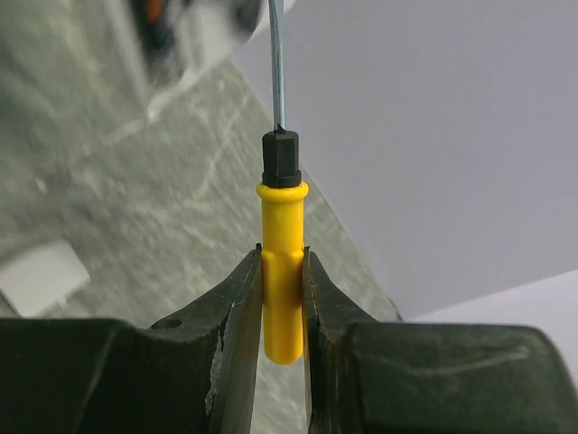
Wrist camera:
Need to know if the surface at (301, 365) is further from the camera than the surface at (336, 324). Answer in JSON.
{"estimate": true}

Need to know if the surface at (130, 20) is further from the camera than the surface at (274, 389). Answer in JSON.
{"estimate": false}

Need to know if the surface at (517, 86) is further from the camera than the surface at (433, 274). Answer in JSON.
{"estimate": false}

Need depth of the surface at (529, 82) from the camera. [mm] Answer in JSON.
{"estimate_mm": 553}

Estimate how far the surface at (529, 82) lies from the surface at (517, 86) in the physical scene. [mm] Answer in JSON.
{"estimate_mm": 16}

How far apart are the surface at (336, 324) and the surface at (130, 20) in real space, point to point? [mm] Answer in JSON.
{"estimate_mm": 105}

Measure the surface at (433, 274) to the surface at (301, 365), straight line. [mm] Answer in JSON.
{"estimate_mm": 455}

